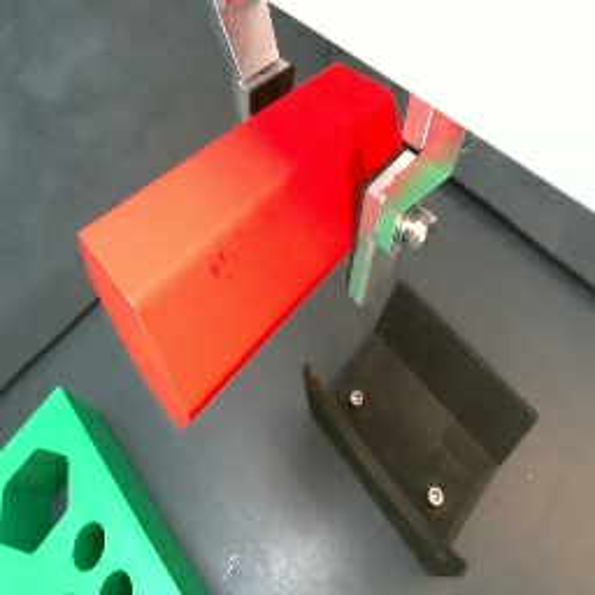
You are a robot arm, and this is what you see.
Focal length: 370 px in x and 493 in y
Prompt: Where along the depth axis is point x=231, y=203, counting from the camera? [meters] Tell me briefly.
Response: The camera is separated from point x=231, y=203 by 0.100 meters.

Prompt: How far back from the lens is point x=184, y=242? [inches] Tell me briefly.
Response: The depth of point x=184, y=242 is 3.6 inches.

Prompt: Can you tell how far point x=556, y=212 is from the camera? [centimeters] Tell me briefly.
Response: The camera is separated from point x=556, y=212 by 31.1 centimeters.

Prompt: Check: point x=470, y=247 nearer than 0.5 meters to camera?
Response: Yes.

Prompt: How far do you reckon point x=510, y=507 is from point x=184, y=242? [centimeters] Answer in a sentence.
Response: Measured point to point, point x=510, y=507 and point x=184, y=242 are 27.5 centimeters apart.

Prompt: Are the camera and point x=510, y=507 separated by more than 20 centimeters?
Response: Yes.

